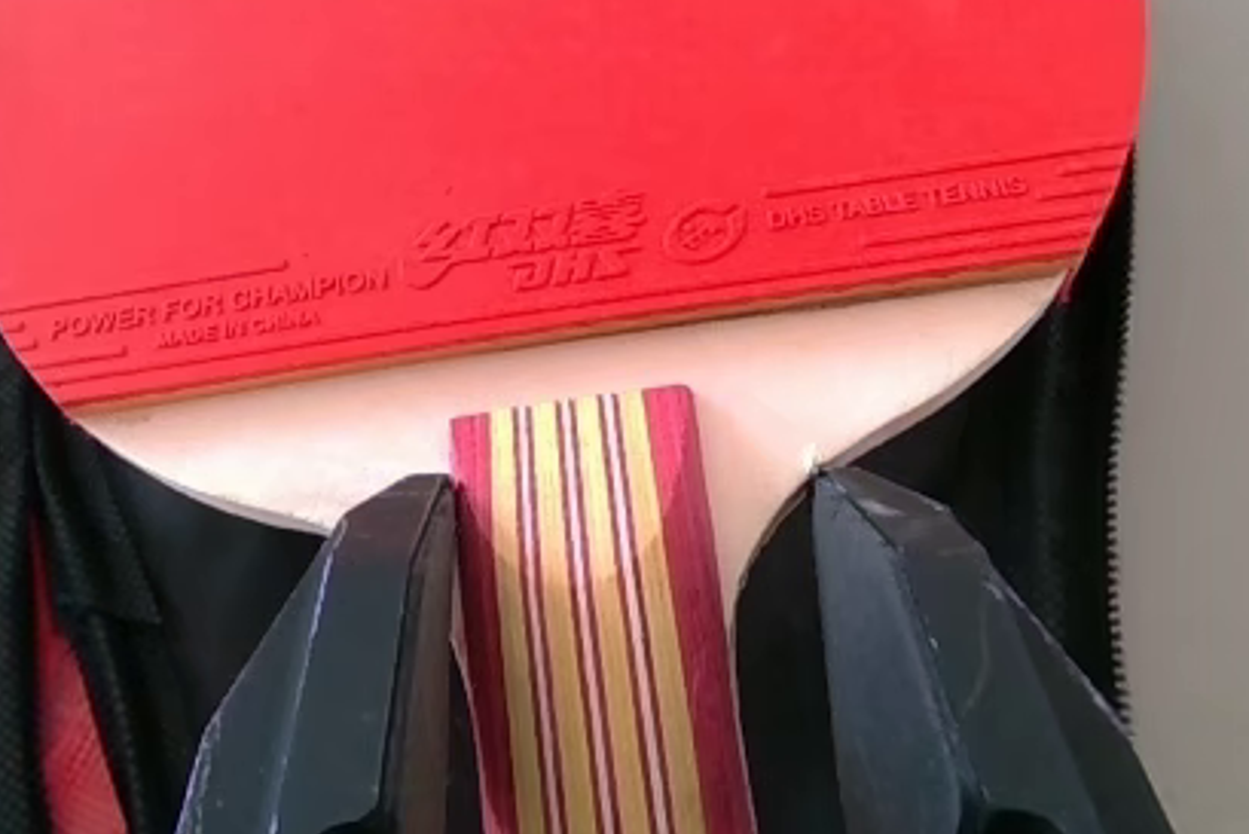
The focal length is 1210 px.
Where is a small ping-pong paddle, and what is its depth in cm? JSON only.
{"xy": [554, 111], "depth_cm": 14.7}
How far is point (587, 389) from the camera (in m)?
0.138
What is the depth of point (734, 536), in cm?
12.9
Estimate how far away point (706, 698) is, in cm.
12.1
